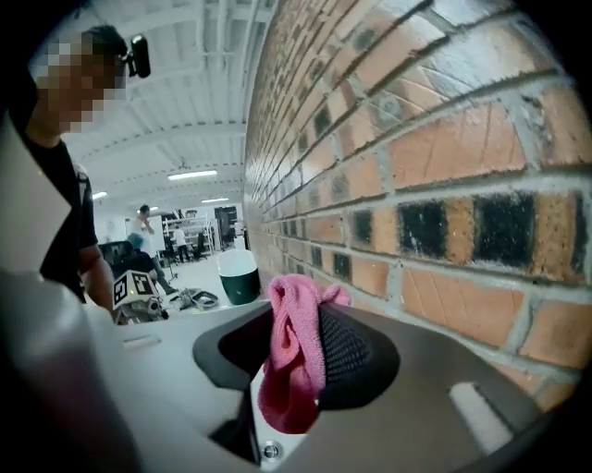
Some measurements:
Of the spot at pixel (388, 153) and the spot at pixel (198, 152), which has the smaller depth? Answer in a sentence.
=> The spot at pixel (388, 153) is nearer the lens.
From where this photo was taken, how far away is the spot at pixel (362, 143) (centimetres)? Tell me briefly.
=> Close to 13.9 cm.
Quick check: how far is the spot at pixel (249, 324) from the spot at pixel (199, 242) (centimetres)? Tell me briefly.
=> Looks like 557.7 cm.
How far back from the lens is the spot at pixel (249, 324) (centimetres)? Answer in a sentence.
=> The camera is 6.7 cm from the spot at pixel (249, 324).
